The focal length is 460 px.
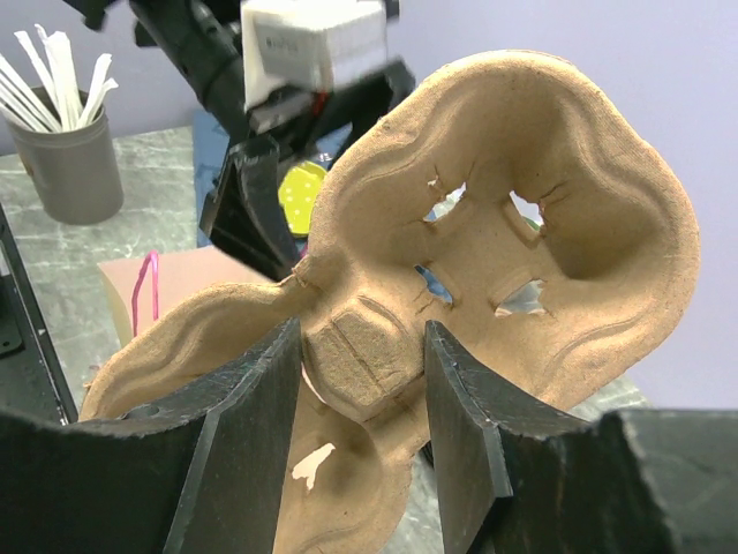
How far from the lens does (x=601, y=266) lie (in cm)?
15.1

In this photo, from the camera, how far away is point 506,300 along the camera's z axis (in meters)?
0.17

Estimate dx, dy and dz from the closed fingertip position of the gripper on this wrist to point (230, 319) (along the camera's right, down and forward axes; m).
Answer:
(-0.044, -0.004, 0.002)

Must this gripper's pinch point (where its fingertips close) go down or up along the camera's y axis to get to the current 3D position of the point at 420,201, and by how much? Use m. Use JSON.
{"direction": "up", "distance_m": 0.044}

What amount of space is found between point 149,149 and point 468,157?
0.77 meters

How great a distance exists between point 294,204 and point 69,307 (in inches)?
14.09

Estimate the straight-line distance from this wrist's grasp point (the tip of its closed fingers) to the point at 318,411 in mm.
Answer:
47

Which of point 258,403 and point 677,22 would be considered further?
point 677,22

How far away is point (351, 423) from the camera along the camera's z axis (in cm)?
17.0

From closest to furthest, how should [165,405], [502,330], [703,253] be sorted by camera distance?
[165,405], [502,330], [703,253]

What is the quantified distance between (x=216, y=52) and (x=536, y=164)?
0.604ft

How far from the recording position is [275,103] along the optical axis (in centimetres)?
22.1

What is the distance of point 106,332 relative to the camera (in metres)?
0.56

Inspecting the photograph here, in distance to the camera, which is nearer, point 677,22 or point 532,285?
point 532,285

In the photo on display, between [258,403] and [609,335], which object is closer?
[258,403]

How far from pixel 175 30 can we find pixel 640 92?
587 mm

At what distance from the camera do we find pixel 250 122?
22.3 cm

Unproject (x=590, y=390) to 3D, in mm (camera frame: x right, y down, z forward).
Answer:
(65, 35, 137)

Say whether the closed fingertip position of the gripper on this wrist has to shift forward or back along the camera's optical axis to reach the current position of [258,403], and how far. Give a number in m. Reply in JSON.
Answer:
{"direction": "back", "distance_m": 0.058}

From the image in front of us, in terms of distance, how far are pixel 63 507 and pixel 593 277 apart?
153mm

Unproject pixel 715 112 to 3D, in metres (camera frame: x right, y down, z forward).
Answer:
(0.405, -0.194, 0.537)

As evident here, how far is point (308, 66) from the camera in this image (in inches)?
7.18

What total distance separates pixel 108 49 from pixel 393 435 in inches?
31.55

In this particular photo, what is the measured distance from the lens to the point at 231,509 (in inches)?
2.95

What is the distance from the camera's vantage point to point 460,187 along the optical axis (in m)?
0.17

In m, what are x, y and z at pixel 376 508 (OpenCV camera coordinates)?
(0.000, 0.075, 0.144)

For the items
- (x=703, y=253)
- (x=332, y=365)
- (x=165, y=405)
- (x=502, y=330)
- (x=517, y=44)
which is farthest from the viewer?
(x=517, y=44)
